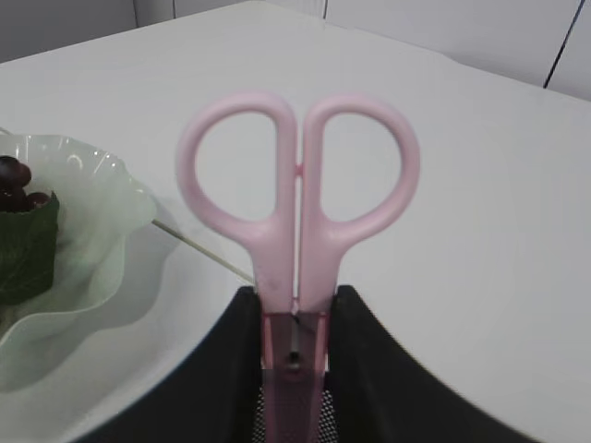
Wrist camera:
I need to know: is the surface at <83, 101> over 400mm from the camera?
Yes
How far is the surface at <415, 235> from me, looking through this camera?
Approximately 383mm
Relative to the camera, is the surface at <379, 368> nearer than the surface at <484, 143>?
Yes
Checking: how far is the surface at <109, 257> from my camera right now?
Approximately 291mm
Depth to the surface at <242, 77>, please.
Approximately 626mm
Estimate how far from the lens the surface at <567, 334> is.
Approximately 311mm
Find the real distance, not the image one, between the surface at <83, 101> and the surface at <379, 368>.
Approximately 551mm
